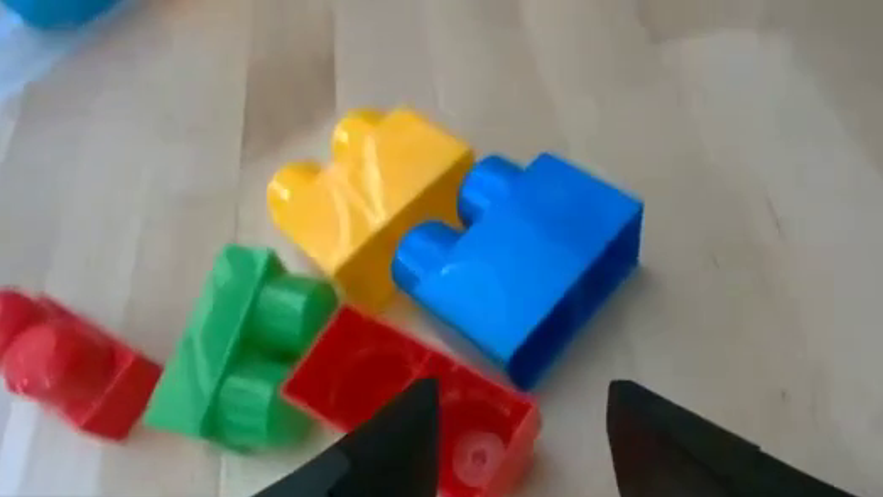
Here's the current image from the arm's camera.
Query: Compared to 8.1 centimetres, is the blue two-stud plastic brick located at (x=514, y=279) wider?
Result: no
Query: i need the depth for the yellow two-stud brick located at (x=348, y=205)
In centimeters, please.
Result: Estimated at 18.2 centimetres.
